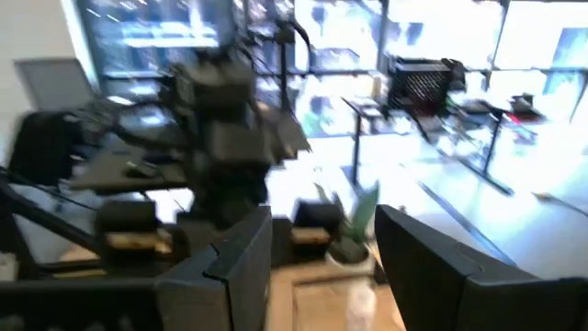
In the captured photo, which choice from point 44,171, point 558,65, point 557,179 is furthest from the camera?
point 558,65

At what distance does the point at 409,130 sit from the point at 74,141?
334.7 cm

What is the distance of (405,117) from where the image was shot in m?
2.319

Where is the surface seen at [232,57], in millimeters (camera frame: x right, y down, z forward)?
(-62, -101, 276)

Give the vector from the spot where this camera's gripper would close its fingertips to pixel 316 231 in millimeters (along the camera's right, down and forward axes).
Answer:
(4, 38, 149)

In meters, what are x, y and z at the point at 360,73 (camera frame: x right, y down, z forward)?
(0.683, -1.048, 3.333)

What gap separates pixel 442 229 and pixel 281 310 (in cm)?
209.0

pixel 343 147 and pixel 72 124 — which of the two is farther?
pixel 343 147

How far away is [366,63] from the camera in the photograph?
3.361 metres

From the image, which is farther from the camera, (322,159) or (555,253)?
(322,159)

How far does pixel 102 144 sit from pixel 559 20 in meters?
4.720

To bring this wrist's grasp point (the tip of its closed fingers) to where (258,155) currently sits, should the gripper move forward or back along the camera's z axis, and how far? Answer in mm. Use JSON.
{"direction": "forward", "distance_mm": 121}

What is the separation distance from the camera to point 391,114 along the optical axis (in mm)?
2292

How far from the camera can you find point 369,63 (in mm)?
3364

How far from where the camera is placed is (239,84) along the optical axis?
0.257 m

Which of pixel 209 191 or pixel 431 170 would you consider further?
pixel 431 170

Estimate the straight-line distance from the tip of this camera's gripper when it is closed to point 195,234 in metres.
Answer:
0.147

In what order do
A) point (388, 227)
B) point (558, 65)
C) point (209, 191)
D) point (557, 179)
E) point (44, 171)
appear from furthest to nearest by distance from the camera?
point (558, 65) → point (557, 179) → point (44, 171) → point (209, 191) → point (388, 227)

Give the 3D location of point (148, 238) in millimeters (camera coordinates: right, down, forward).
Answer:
(-109, 52, 213)

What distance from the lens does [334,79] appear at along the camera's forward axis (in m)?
3.332

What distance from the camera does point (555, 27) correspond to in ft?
10.786

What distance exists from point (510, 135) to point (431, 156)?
1.138m

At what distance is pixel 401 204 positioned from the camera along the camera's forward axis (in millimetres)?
2480

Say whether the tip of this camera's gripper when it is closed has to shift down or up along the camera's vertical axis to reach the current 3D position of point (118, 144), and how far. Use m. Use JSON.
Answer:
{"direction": "up", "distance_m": 0.106}

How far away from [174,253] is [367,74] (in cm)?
342.9

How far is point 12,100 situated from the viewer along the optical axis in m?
2.450

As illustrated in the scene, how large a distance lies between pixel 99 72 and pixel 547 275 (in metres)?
4.320
